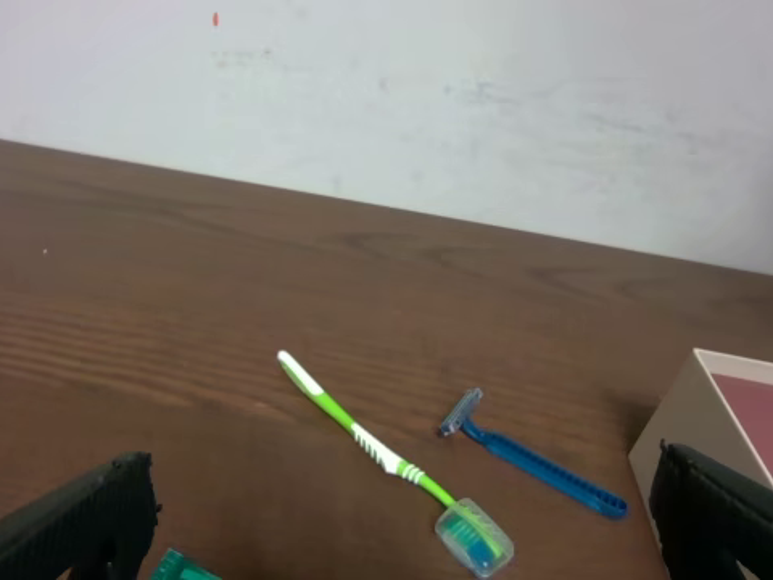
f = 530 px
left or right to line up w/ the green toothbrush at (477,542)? right
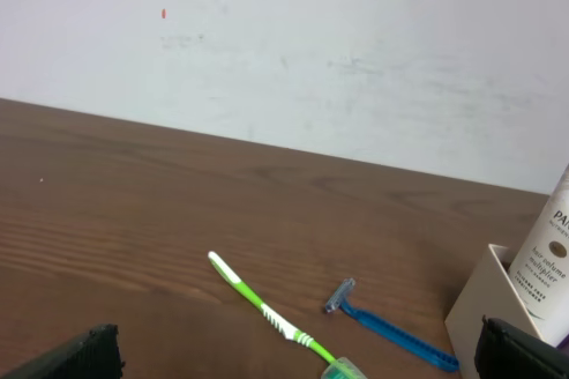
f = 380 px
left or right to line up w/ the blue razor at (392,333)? right
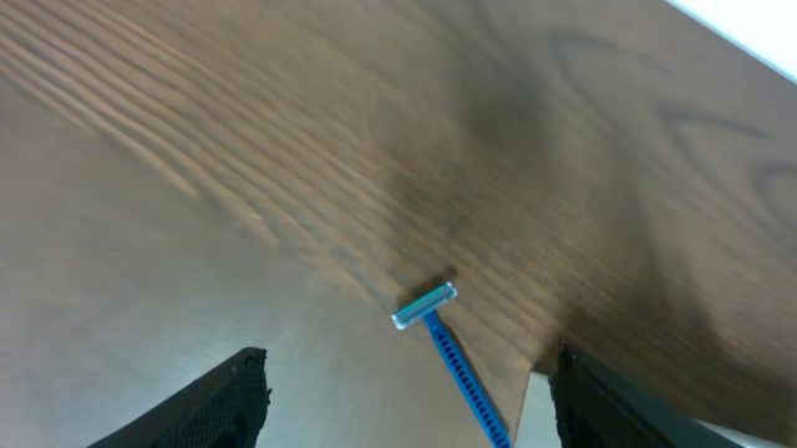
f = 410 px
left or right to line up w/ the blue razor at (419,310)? right
